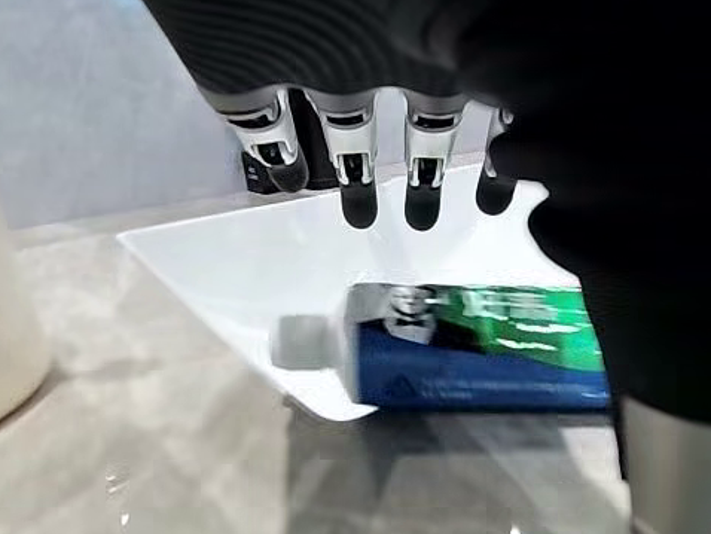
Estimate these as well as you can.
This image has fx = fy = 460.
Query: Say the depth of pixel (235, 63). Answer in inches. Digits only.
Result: 3
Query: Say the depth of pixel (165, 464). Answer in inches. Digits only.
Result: 6
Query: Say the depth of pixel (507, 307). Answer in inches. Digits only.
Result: 6
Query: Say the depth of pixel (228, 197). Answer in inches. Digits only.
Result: 21
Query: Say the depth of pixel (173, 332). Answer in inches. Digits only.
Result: 10
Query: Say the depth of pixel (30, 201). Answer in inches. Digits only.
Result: 17
